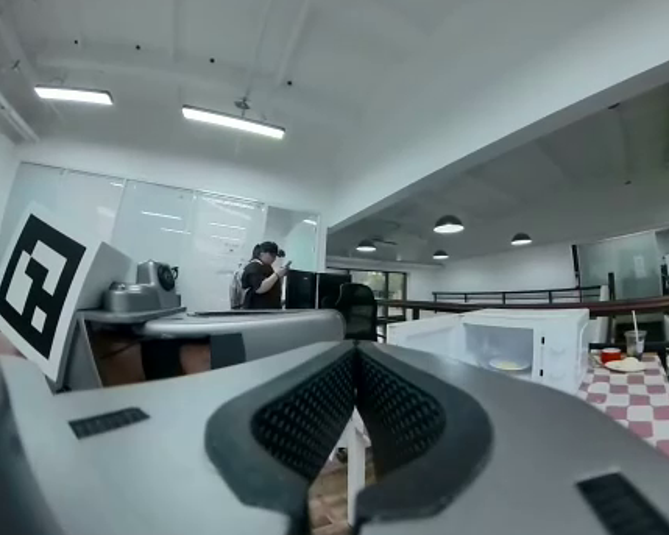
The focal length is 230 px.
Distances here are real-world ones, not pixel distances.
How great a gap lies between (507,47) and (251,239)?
12.410ft

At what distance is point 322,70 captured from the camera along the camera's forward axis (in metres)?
2.361

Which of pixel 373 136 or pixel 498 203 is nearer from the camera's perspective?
pixel 373 136

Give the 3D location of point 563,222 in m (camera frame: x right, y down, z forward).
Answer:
(5.466, -0.902, 4.042)

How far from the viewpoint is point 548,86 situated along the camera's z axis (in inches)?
33.66

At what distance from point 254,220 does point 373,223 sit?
3.730 meters

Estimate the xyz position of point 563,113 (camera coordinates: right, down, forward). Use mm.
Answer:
(1374, -891, 831)

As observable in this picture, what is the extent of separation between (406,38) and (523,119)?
1788mm

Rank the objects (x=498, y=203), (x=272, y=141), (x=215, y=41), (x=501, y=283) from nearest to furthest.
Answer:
(x=215, y=41) → (x=272, y=141) → (x=498, y=203) → (x=501, y=283)

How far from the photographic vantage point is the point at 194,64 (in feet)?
7.095

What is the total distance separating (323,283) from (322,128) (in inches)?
102.58

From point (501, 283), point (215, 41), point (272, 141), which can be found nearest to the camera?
point (215, 41)

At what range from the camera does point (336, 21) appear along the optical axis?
167.8 centimetres

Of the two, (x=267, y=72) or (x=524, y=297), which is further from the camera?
(x=524, y=297)

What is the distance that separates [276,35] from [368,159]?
1.948 metres

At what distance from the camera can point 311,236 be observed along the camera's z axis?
3.958 meters

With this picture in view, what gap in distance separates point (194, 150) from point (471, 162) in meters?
3.834

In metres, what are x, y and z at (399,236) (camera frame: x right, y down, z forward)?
(1.934, -0.902, 6.710)

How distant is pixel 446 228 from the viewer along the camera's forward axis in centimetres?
360.5

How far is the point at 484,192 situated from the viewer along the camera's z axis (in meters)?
4.520

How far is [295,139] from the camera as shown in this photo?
3.629m

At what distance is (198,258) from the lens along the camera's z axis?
3.190 metres

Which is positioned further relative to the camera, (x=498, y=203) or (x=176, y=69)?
(x=498, y=203)
